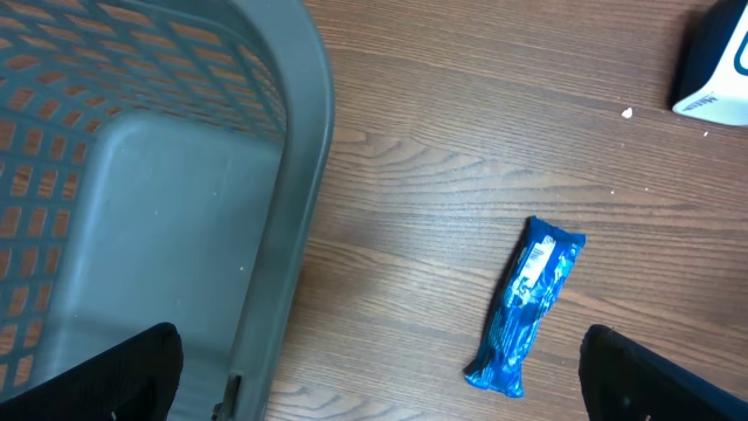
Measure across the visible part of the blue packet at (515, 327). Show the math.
True size ≈ 18.1 cm
Edges: (490, 389), (557, 228)
Apparent size = √((557 - 490)² + (389 - 228)²) = 174 px
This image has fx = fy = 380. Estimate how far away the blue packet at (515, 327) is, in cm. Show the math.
Depth = focal length × true size / apparent size = 380 × 18.1 / 174 = 39.5 cm
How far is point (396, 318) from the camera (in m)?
0.41
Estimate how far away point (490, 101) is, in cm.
41.6
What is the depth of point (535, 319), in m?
0.38
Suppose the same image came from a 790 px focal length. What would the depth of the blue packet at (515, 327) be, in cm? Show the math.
Depth = focal length × true size / apparent size = 790 × 18.1 / 174 = 82.2 cm
